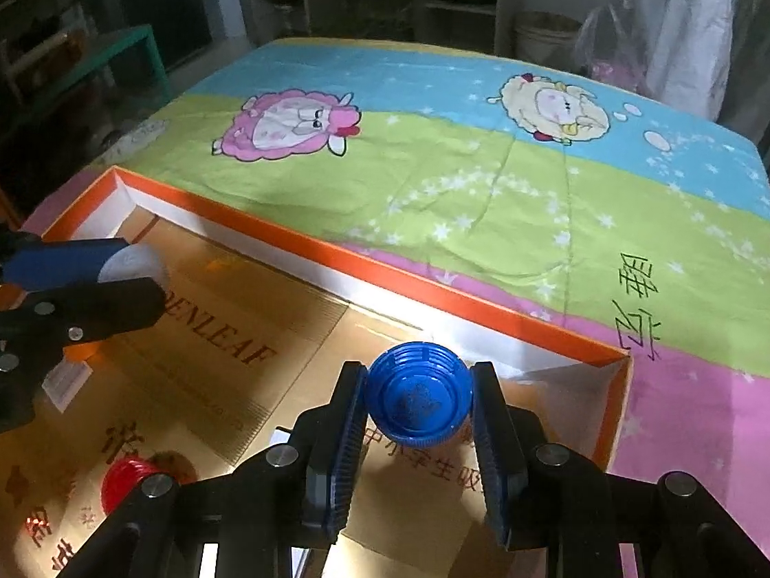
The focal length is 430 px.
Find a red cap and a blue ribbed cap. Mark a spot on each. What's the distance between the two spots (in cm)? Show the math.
Red cap: pixel (124, 478), depth ≈ 11.3 cm
Blue ribbed cap: pixel (419, 393), depth ≈ 11.2 cm
Gap in the image plane ≈ 11.8 cm
Depth gap = 11.3 − 11.2 = 0.1 cm
Total distance = √(gap in the image plane² + depth gap²) = √(11.8² + 0.1²) = 11.8 cm
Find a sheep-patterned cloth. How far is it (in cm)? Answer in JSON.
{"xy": [498, 193], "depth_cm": 23.3}
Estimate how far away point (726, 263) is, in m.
0.198
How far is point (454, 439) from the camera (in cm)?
14.2
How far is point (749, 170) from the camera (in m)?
0.259
